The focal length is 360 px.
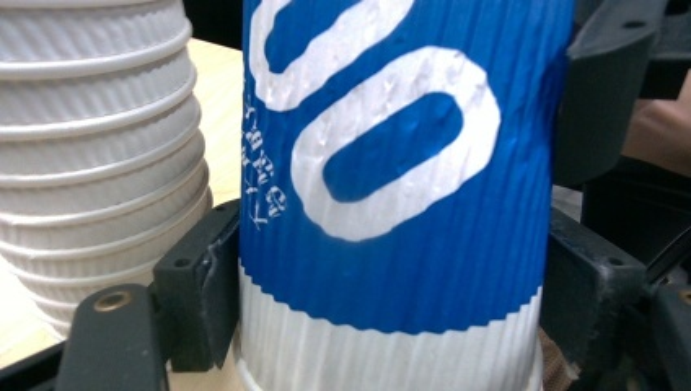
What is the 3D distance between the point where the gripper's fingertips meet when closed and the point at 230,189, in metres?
0.207

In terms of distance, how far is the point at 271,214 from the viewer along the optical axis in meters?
0.063

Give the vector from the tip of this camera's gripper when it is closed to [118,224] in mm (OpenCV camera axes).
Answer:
(-84, 2, 2)

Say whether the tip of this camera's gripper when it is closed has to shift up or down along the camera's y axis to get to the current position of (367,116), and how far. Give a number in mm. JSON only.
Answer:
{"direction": "up", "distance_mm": 19}

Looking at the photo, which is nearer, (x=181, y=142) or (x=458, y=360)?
(x=458, y=360)

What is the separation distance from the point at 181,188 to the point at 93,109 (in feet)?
0.146

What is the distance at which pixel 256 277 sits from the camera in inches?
2.69

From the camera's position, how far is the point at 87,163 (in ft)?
0.325

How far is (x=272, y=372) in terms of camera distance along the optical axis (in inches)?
2.73

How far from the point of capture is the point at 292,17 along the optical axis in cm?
5.3

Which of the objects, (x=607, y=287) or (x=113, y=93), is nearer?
(x=607, y=287)

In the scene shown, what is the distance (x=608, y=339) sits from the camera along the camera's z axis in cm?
6.6

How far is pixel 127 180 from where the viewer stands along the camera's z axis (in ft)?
0.362

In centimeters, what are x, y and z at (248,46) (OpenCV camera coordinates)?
(-1.7, -2.6, 6.1)

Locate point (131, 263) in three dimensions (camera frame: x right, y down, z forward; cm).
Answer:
(-7.7, 2.4, 12.6)

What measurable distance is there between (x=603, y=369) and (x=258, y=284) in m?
0.069

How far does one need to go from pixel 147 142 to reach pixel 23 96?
0.100 feet

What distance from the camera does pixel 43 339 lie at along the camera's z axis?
0.180 m

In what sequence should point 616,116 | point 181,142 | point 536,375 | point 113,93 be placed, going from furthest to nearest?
point 181,142, point 113,93, point 536,375, point 616,116

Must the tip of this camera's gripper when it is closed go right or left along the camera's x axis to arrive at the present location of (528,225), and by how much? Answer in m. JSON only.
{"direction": "right", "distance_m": 0.021}

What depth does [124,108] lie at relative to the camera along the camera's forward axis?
0.098 meters

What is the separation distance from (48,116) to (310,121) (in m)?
0.077

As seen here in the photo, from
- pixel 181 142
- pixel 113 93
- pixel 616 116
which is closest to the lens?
pixel 616 116

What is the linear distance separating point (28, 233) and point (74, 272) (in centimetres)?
2.0

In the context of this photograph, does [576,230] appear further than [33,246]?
No

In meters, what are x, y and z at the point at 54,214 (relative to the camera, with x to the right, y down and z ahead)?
(-0.086, 0.005, 0.104)

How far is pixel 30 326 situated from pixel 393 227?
0.224 meters
